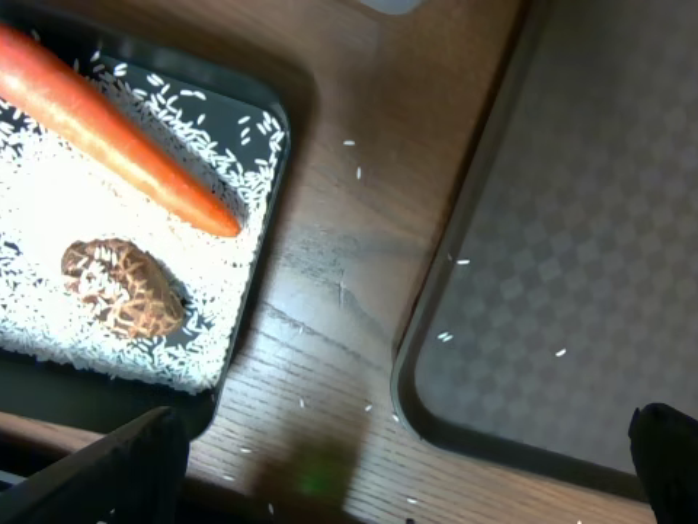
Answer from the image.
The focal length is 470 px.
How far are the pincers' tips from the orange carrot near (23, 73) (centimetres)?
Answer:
Distance is 23.5 cm.
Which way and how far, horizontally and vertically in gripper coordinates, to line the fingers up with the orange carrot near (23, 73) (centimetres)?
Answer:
Move the gripper 17.1 cm left and 5.6 cm up.
